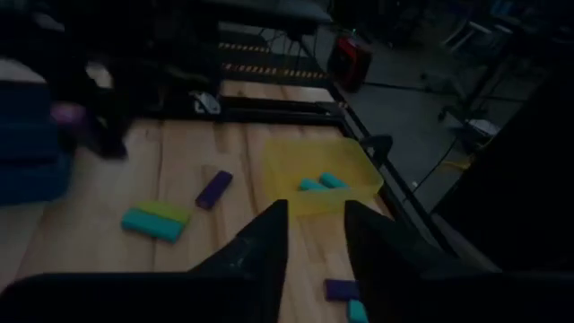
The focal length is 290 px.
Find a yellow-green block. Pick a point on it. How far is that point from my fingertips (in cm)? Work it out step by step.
Where the fingertips would meet: pixel (317, 213), depth ≈ 10.9 cm
Yellow-green block: pixel (156, 207), depth ≈ 40.2 cm
Ahead = object depth − fingertip depth = 40.2 − 10.9 = 29.3 cm
Right of the fingertips ≈ -19.5 cm
Down from the fingertips ≈ 4.2 cm
Distance = √(ahead² + right² + down²) = √(29.3² + (-19.5)² + 4.2²) = 35.4 cm
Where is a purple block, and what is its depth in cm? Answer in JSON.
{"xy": [210, 196], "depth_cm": 44.1}
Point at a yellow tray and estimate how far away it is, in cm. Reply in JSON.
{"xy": [298, 160], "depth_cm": 54.7}
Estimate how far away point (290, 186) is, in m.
0.52
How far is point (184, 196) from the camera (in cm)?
44.5
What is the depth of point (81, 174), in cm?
43.2
